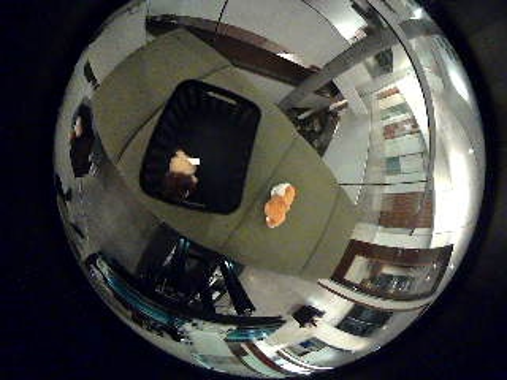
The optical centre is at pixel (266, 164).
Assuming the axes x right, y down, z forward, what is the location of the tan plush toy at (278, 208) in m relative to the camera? (0.040, 0.194, 0.466)
